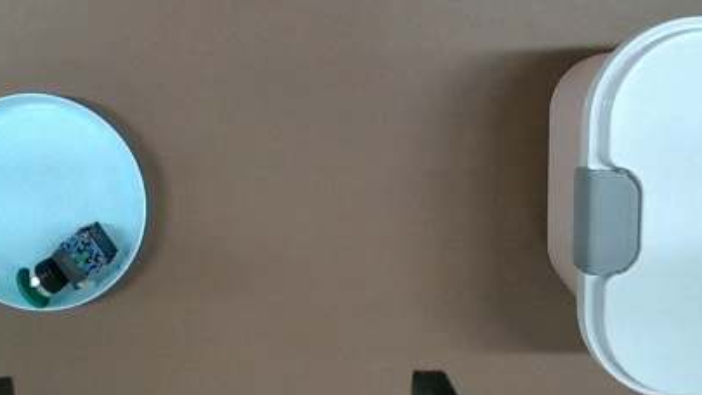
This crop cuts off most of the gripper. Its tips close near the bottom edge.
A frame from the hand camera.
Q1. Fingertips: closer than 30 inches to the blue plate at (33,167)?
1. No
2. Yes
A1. 2

